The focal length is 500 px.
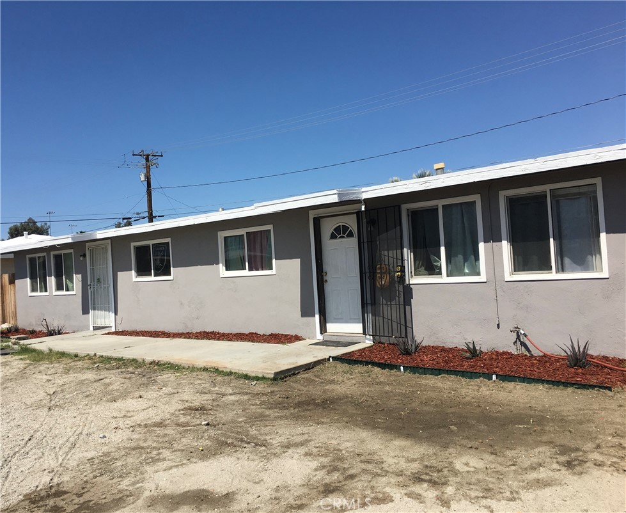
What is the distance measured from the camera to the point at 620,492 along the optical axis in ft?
11.6

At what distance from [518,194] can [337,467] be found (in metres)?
5.24

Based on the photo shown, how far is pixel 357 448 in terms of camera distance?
181 inches

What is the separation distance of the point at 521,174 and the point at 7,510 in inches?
273

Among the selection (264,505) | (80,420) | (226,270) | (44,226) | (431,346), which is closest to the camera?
(264,505)

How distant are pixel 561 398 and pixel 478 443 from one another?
177 centimetres

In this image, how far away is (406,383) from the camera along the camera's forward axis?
686cm

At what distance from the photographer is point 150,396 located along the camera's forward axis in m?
6.93

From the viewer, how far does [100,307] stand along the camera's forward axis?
15.2m

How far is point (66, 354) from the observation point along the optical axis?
432 inches

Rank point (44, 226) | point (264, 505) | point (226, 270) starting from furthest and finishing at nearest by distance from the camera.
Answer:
point (44, 226)
point (226, 270)
point (264, 505)

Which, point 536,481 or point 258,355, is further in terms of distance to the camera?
point 258,355

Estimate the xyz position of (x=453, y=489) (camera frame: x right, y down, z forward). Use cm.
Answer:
(103, 171, 369)

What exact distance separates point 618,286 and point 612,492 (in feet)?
13.2

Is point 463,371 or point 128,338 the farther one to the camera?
point 128,338

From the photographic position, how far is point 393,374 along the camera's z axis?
7.38 meters

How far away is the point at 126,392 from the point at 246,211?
4603mm

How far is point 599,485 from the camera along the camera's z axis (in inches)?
144

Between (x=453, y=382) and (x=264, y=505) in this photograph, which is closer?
(x=264, y=505)

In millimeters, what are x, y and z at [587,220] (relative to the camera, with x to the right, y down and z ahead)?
(3868, -508, 7086)

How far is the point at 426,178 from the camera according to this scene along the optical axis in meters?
8.08

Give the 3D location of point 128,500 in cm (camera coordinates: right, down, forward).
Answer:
(-142, 188, 388)

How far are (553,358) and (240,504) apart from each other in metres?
5.23
